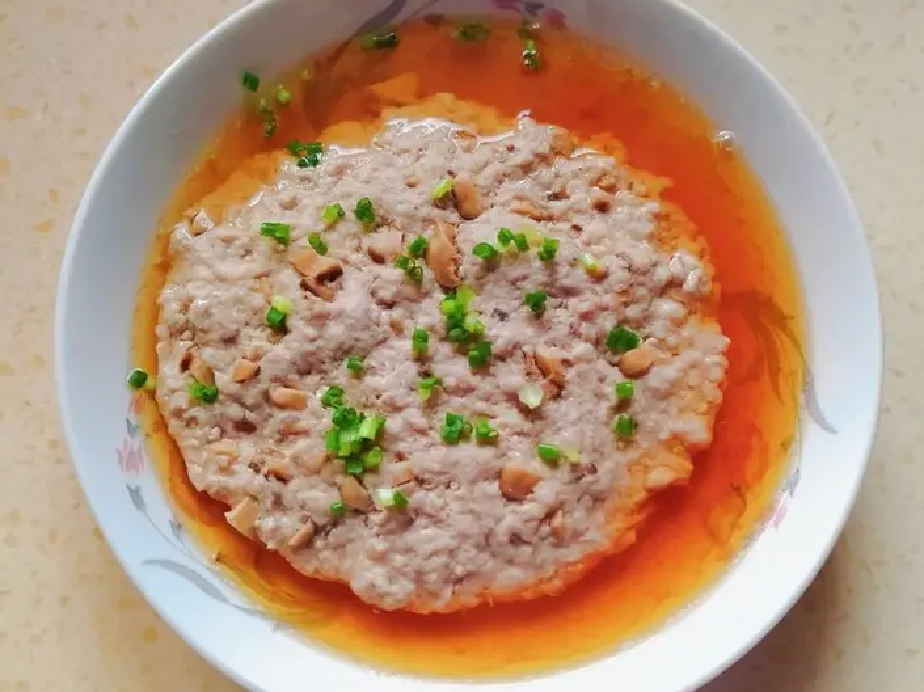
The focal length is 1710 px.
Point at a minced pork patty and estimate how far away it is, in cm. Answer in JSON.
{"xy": [472, 423], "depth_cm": 42.8}
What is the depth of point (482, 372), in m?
0.430
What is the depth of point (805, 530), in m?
0.422
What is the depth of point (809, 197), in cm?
42.9
